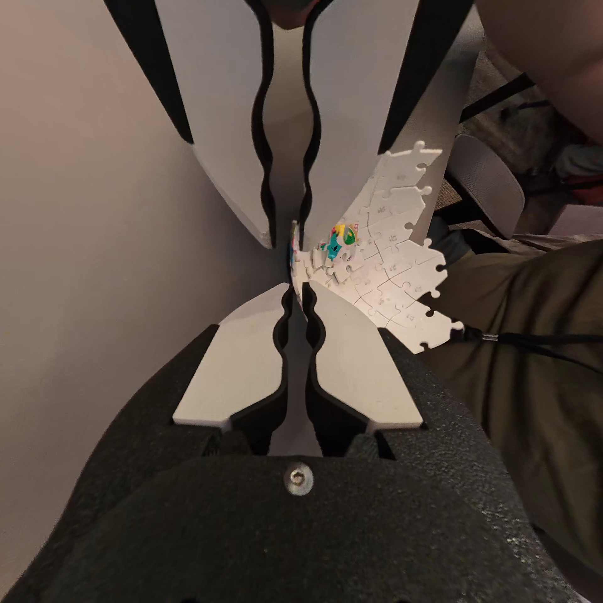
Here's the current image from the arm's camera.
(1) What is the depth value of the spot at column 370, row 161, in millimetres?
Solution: 90 millimetres.
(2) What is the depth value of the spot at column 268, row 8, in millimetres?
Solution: 89 millimetres.
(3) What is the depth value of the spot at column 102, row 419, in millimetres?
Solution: 148 millimetres.
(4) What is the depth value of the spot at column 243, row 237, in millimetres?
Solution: 167 millimetres.
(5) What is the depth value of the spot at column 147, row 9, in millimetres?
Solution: 63 millimetres.
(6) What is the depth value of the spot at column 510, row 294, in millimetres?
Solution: 320 millimetres.
